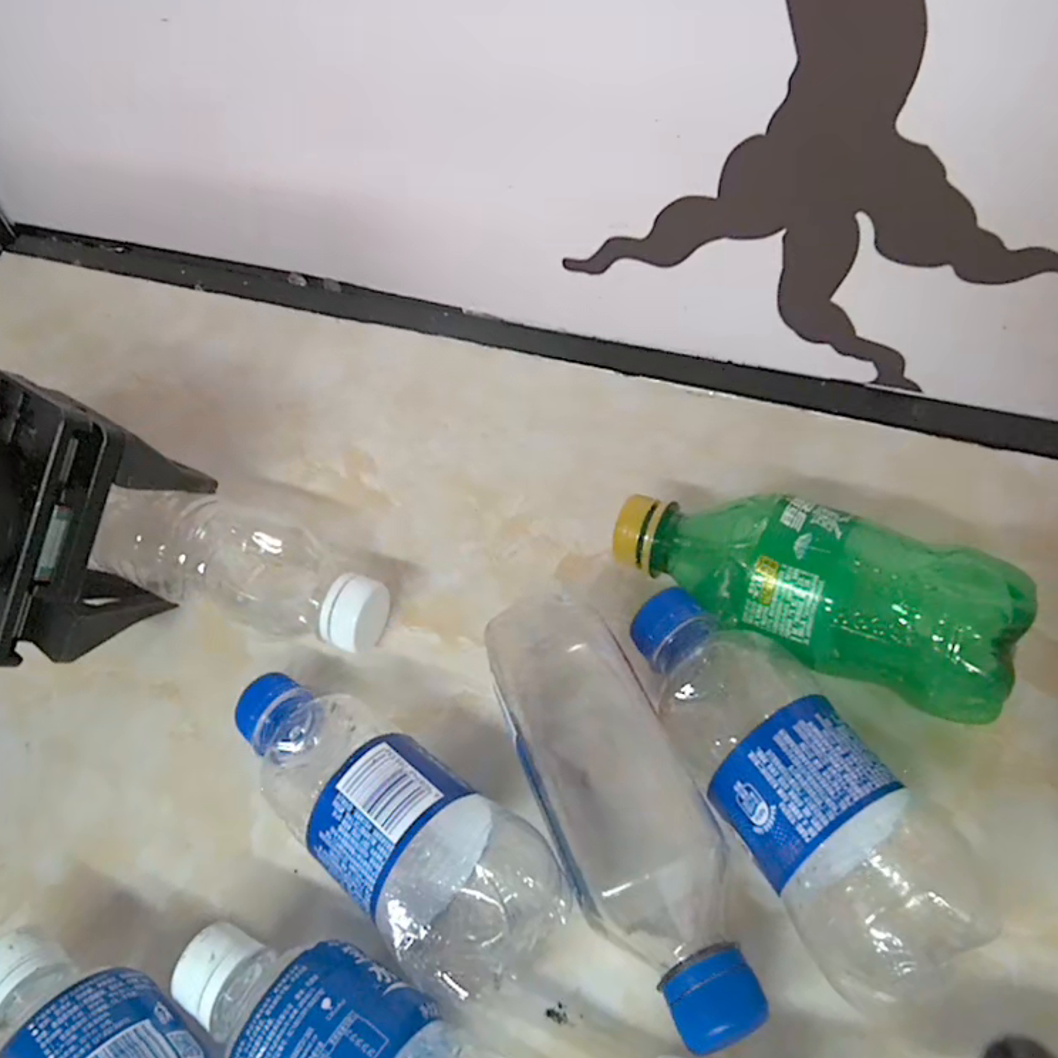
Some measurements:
Question: The white cap at pixel [360, 605] doesn't move. Which way, right or left, does the pale blue label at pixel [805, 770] need to travel in the image to reach it?
Answer: Left.

Question: Can you tell me if the pale blue label is too wide for a gripper that opens to 0.03 m? True or false?
Answer: True.

Question: Which direction, right or left, gets the white cap at pixel [360, 605] over to the green bottle?
Answer: Right.

